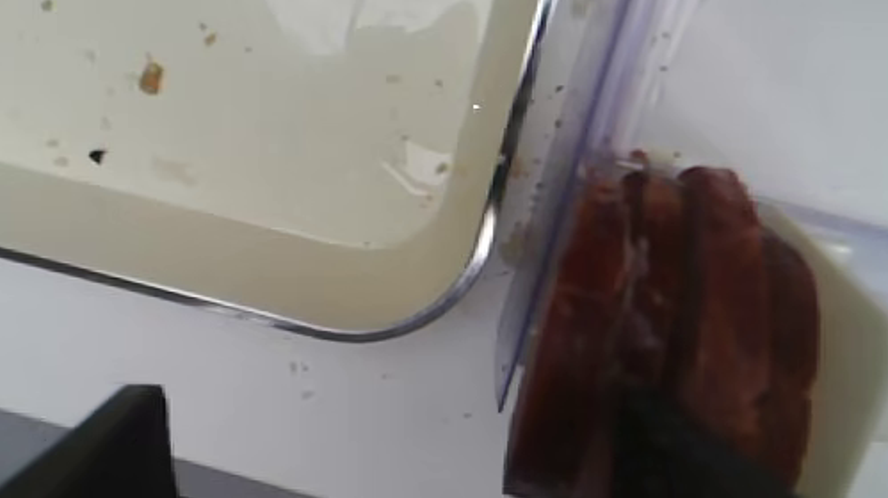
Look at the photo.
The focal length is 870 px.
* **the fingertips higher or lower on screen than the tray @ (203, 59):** Lower.
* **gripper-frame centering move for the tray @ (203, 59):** 4.0 cm to the left; 3.7 cm up.
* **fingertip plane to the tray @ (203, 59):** 8.8 cm.
